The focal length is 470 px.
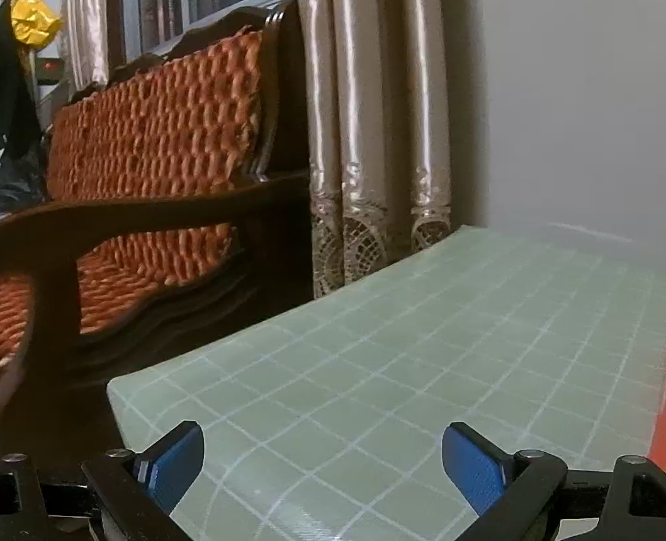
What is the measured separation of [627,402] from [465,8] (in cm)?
61.9

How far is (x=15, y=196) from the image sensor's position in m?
1.539

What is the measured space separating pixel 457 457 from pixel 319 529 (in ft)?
0.335

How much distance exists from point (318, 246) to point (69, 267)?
1.193 feet

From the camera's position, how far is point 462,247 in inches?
22.70

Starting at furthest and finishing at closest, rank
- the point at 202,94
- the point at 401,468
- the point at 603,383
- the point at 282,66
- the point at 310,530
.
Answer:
1. the point at 202,94
2. the point at 282,66
3. the point at 603,383
4. the point at 401,468
5. the point at 310,530

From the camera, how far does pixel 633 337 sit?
34.1 centimetres

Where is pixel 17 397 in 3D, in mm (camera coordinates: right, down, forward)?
(-410, 155, 497)

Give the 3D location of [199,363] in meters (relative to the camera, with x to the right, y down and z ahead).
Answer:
(-0.099, 0.067, 0.336)

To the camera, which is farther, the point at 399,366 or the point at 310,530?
the point at 399,366

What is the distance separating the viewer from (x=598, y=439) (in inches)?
9.12

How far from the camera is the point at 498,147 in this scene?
2.207ft

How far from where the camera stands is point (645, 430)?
233mm

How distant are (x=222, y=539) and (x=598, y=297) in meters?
0.402

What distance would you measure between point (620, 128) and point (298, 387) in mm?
543

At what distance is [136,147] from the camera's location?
3.632 feet

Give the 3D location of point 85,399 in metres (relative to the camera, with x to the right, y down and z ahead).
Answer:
(-0.336, 0.168, 0.559)

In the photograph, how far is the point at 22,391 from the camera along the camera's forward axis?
0.502 meters

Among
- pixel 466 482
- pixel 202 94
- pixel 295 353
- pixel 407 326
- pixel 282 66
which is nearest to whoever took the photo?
pixel 466 482

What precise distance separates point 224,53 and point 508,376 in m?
0.803

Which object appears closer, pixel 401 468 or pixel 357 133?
pixel 401 468

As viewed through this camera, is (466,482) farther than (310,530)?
No

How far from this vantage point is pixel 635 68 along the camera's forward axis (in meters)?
0.490
